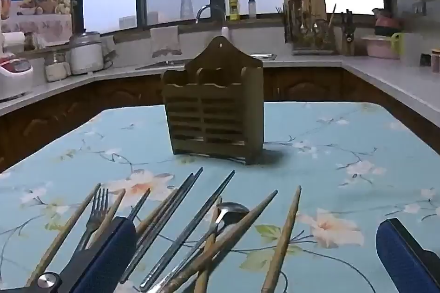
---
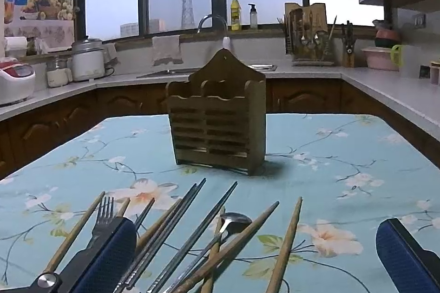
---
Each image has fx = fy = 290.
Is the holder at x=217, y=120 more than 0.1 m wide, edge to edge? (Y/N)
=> Y
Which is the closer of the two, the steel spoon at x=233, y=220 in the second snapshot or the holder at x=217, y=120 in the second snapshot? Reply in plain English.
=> It's the steel spoon.
